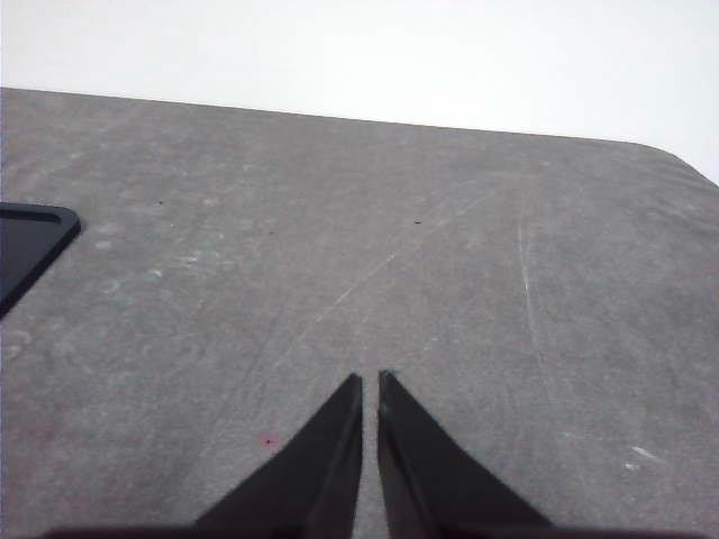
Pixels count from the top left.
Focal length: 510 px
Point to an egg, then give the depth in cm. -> can't see any egg
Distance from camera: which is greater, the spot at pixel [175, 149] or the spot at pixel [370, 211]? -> spot at pixel [175, 149]
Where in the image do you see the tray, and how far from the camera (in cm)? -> [28, 241], 37 centimetres
